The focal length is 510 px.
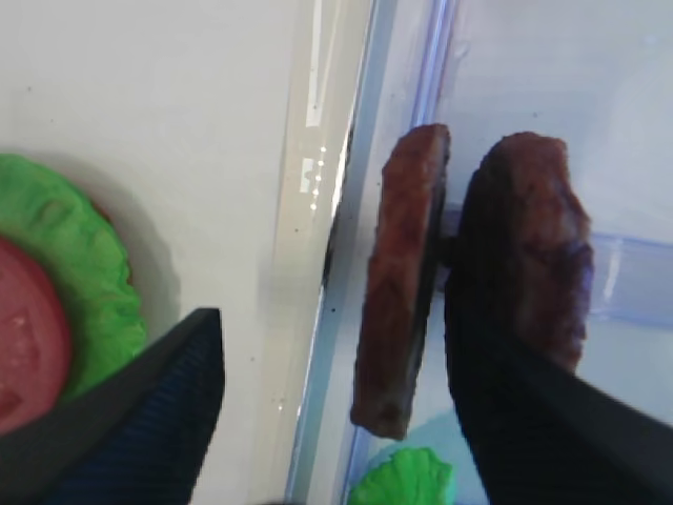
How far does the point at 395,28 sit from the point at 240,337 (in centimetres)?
13.6

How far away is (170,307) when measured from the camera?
21.2cm

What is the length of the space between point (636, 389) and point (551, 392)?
165mm

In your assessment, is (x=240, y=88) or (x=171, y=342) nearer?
(x=171, y=342)

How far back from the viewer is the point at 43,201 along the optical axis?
0.18 meters

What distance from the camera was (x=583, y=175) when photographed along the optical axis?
0.20 metres

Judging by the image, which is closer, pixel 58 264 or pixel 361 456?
pixel 58 264

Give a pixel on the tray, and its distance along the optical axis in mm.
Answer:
(636,280), 206 mm

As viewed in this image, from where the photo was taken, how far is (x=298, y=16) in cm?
19.2

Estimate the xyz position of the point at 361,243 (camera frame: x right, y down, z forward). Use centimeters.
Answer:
(0.9, 0.3, 20.7)

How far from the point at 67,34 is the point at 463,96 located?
0.15m

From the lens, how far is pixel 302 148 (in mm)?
200

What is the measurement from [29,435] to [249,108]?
0.494 ft

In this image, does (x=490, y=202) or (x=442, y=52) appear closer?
(x=490, y=202)

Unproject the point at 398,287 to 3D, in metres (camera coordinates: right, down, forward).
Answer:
(0.013, 0.012, 0.116)

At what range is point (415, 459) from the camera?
0.20 meters

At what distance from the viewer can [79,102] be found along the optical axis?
0.20 meters

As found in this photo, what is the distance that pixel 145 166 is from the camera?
0.666 feet
